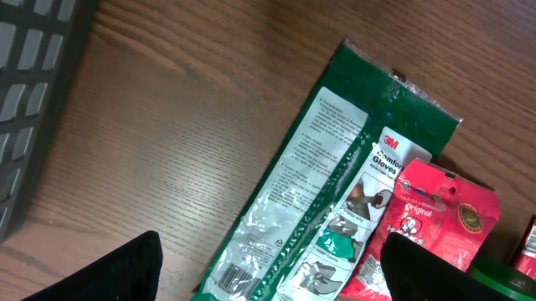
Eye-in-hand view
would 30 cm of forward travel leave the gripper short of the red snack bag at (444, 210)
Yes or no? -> no
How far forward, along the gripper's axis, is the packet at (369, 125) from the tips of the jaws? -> 16.5 cm
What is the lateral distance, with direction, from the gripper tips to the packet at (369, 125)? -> 9.2 cm right
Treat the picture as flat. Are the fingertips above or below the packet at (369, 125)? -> below
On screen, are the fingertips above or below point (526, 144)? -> below
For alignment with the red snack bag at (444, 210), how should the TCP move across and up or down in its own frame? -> 16.2 cm right, 8.8 cm down
